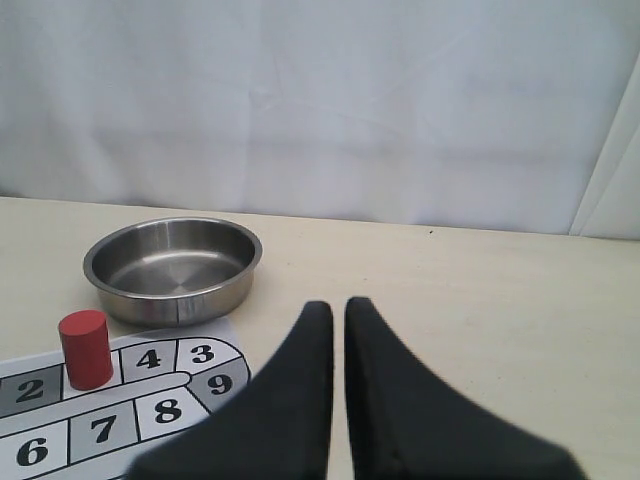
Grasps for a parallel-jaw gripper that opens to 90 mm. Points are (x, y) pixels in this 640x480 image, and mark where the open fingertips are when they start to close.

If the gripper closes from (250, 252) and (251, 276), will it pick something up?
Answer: No

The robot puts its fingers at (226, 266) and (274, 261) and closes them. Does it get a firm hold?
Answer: Yes

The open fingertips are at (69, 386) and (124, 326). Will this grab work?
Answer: Yes

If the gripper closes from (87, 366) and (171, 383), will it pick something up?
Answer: No

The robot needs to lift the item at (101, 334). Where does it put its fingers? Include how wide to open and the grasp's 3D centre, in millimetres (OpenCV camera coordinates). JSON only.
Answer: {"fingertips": [[48, 362], [124, 342]], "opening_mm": 56, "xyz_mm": [-188, 107, 405]}

